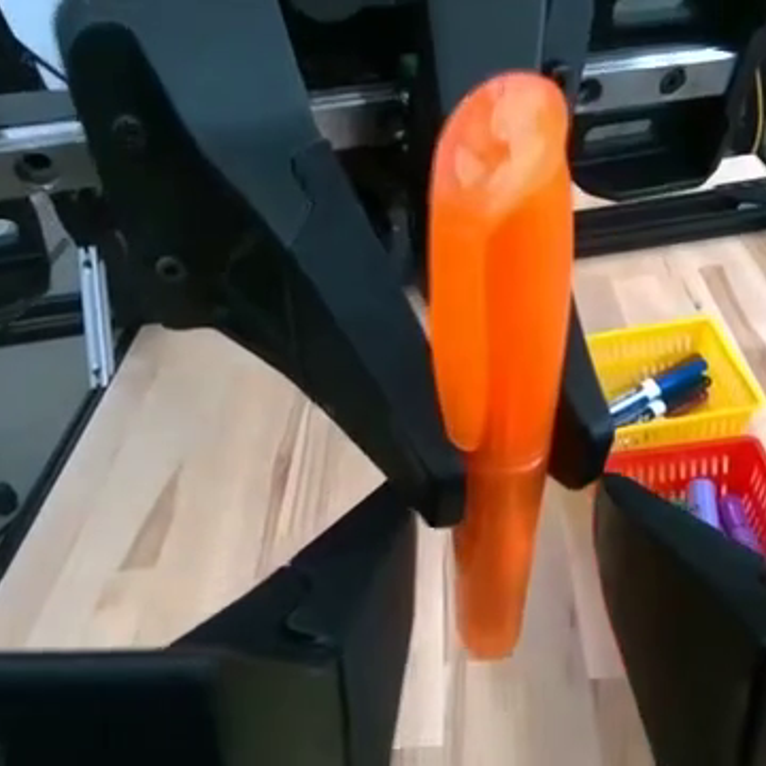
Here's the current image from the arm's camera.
Splitting the photo down the middle, which half would be safe to throw away if the orange marker located at column 503, row 245 is needed, right or left?
Answer:
left
Suppose the picture is shown in a mirror. Does the orange marker located at column 503, row 245 then appear on the right?
Answer:
no
